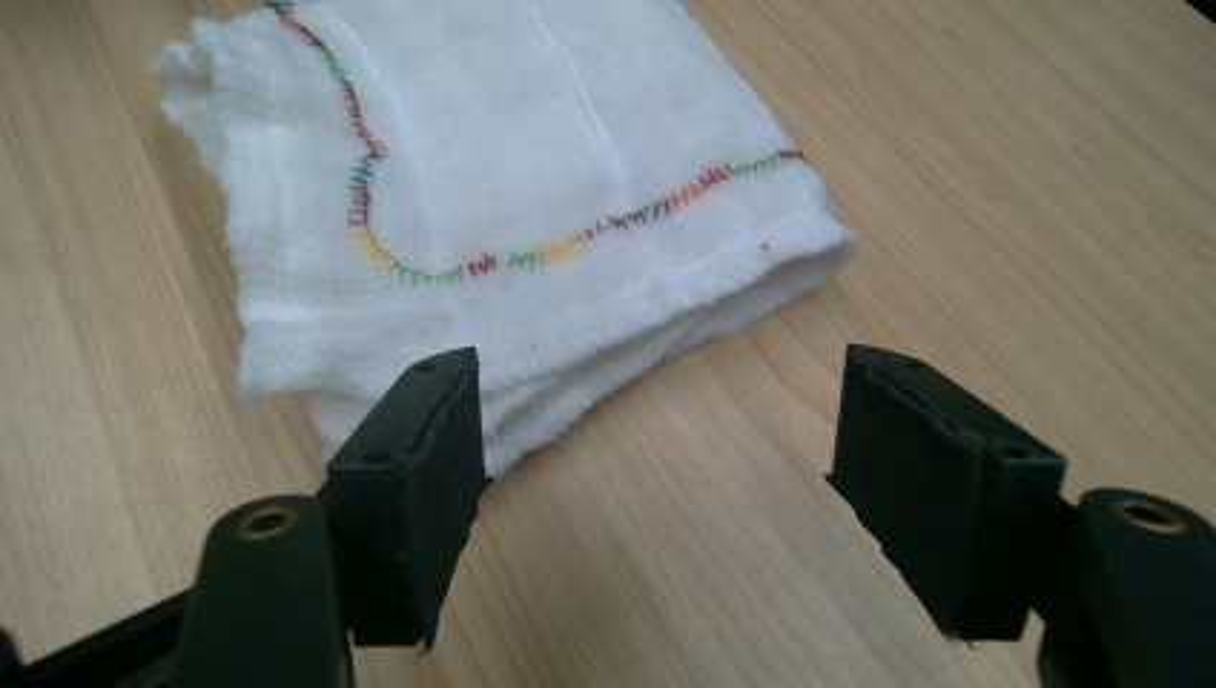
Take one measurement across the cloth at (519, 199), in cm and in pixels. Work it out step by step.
True span ≈ 13.7 cm
Endpoints: (240, 277), (782, 127)
Span in pixels = √((782 - 240)² + (277 - 127)²) = 562 px
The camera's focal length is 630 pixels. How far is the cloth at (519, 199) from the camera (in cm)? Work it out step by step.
Distance = focal length × true span / span in pixels = 630 × 13.7 / 562 = 15.4 cm
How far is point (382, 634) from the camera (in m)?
0.069
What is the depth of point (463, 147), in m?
0.155
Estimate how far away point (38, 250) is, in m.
0.146
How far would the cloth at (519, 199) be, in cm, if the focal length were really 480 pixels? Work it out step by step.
Distance = focal length × true span / span in pixels = 480 × 13.7 / 562 = 11.7 cm
